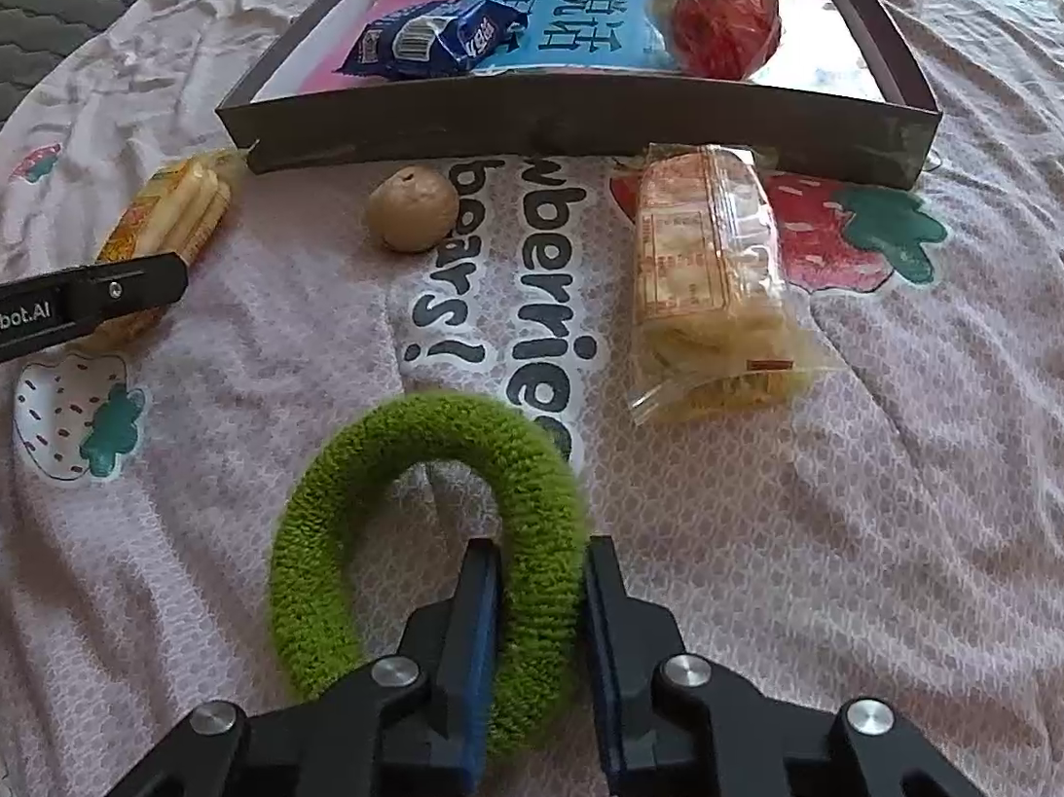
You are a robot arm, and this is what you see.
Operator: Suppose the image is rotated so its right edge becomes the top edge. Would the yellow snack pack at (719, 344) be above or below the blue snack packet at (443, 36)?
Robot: Above
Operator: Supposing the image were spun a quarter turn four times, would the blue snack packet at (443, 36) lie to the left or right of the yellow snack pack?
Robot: Left
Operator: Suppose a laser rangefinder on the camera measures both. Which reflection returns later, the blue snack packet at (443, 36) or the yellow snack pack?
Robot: The blue snack packet
